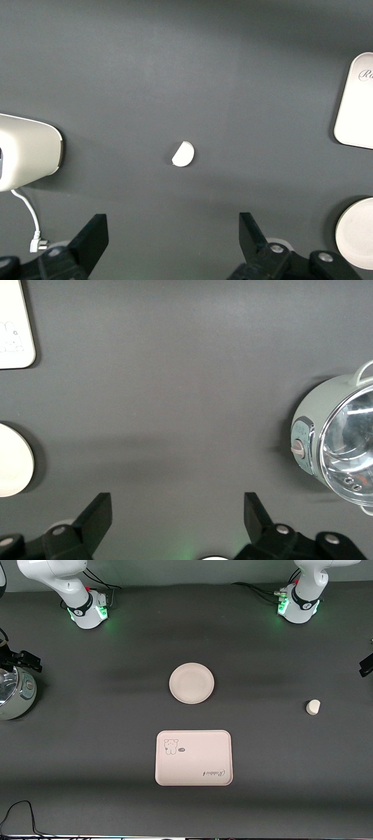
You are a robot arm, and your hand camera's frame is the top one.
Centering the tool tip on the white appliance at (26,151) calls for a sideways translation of 317 millimeters to the left.
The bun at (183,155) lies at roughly 554 millimeters from the camera.
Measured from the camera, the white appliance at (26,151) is 452 millimeters away.
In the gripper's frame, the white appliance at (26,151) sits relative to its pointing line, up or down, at 18 millimeters up.
